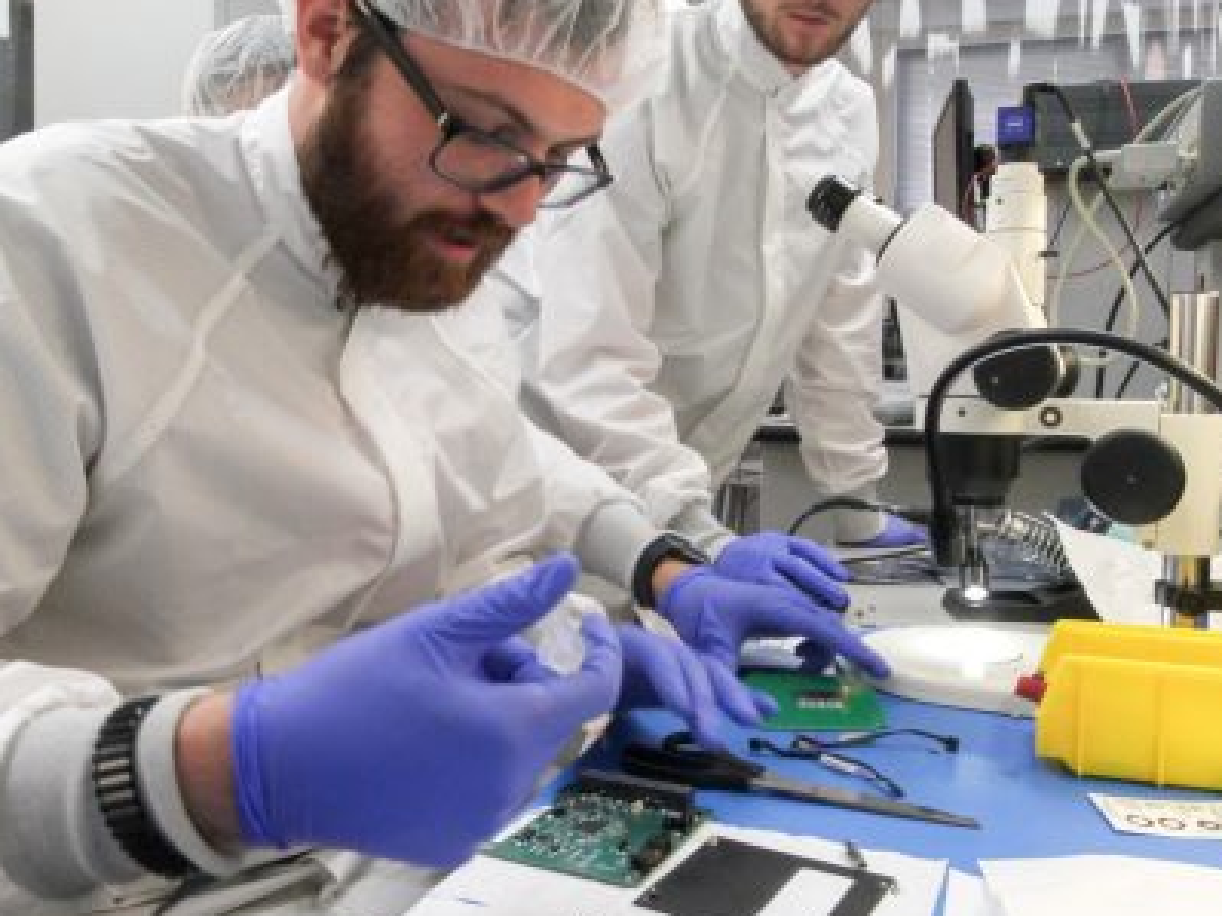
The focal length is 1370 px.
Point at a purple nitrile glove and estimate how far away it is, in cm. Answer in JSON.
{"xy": [418, 724], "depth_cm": 64.2}
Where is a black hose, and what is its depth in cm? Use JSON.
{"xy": [1174, 369], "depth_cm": 92.0}
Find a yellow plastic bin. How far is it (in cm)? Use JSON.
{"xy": [1211, 709], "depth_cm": 78.6}
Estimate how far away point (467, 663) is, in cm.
66.2
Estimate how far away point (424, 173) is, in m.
0.860
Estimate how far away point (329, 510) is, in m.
0.855
